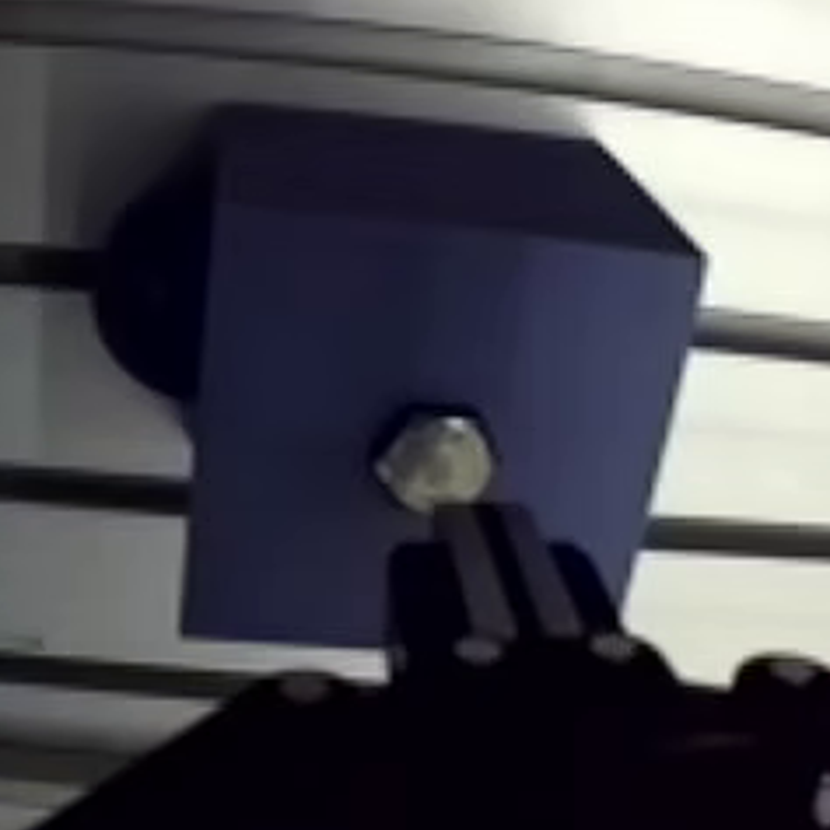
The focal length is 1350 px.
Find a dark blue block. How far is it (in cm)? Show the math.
Pixel: (453, 264)
Endpoints: (201, 371), (669, 399)
Span in the image = √((669 - 201)² + (399 - 371)²) = 469 px
Actual span ≈ 7.3 cm
Distance from the camera = focal length · actual span / span in the image = 1350 · 7.3 / 469 = 21.0 cm
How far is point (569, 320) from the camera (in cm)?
19.8
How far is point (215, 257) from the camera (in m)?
0.193
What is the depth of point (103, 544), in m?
0.296
